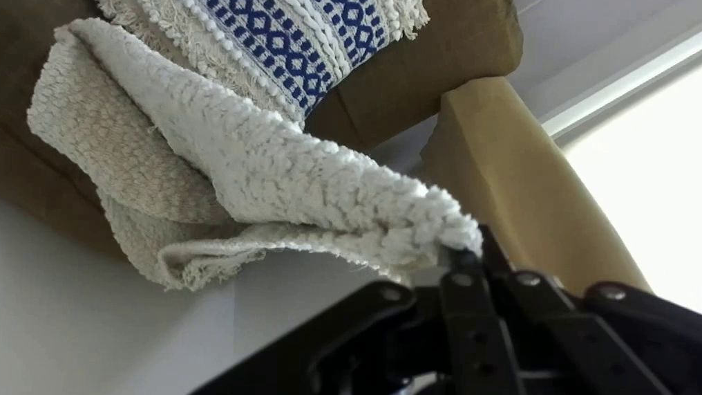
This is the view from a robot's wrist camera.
<question>Looking at this photo, what's the depth of the point at (602, 291) (cm)?</question>
<answer>about 11.9 cm</answer>
<question>Which sits closer to the camera, the point at (99, 234) or the point at (246, 393), in this frame?</question>
<answer>the point at (246, 393)</answer>
<question>What's the range from the camera to the point at (488, 1) (cm)?</question>
<answer>about 92.9 cm</answer>
<question>So how far away from us is the point at (469, 4) in this picture (cm)?</question>
<answer>about 92.9 cm</answer>
<question>Looking at this photo, what's the depth of the point at (184, 377) (cm)?</question>
<answer>about 113.4 cm</answer>
<question>Could you estimate how far the point at (674, 47) is from the camera (cm)?</question>
<answer>about 101.0 cm</answer>
